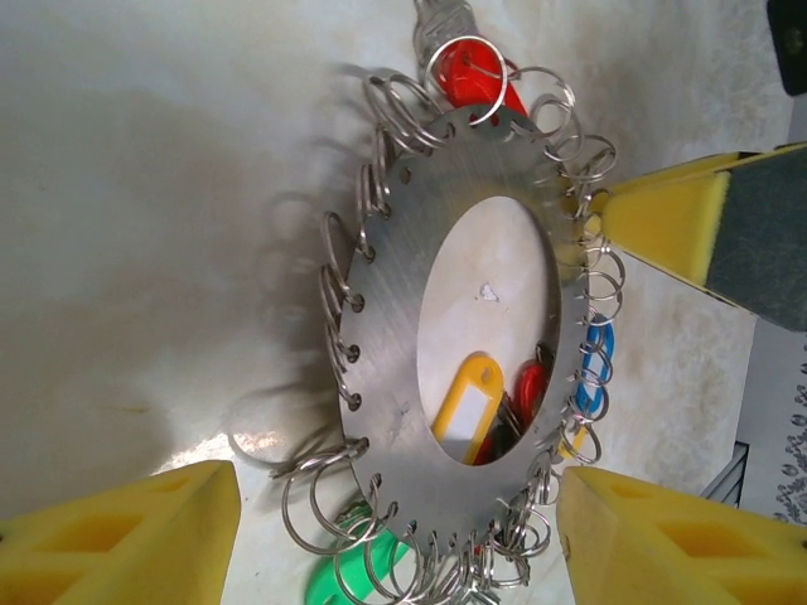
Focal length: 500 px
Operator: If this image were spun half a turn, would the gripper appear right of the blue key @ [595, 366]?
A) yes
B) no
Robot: A
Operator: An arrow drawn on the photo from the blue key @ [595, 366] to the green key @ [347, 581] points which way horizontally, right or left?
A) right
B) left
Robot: B
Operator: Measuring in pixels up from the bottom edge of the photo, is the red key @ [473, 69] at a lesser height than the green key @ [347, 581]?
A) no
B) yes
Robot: A
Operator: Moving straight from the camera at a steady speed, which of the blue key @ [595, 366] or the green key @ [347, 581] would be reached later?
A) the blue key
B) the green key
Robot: A
